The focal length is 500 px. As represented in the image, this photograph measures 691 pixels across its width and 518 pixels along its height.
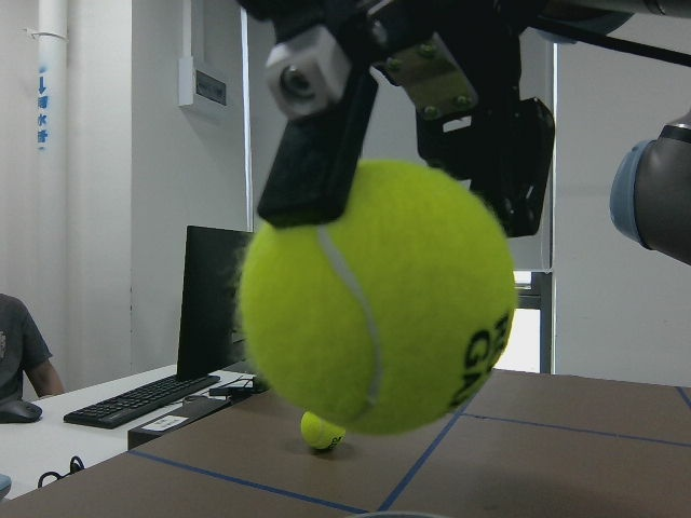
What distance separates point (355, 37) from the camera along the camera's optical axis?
117 mm

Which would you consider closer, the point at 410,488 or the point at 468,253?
the point at 468,253

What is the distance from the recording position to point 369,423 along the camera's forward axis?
114mm

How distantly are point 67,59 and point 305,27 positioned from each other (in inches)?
107.63

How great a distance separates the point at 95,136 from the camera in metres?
2.301

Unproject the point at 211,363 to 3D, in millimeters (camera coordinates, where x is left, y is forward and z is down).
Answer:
(294, 1095, 223)

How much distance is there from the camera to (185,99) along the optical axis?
2519mm

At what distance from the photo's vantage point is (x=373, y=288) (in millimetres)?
102

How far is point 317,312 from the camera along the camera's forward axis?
0.105m

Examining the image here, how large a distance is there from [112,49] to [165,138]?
17.41 inches

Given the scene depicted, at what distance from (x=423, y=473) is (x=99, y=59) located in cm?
236.5

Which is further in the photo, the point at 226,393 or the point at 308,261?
the point at 226,393

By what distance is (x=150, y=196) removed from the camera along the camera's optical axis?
2.343 metres

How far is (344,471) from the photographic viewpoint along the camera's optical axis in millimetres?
678

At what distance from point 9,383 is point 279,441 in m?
1.309

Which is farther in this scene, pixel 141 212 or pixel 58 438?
pixel 141 212

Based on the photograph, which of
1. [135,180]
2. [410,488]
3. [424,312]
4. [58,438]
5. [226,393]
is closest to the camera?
[424,312]

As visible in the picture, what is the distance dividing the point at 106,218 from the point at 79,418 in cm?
136.2

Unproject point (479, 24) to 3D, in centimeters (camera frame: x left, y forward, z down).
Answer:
(-4.5, 16.7, -7.9)

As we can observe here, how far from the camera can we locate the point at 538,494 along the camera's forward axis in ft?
2.009

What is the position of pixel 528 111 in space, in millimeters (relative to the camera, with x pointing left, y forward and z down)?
(-71, 193, -58)

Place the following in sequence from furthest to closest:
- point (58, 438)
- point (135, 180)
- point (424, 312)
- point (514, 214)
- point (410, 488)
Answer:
1. point (135, 180)
2. point (58, 438)
3. point (410, 488)
4. point (514, 214)
5. point (424, 312)

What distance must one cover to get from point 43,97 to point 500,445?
2.391 metres
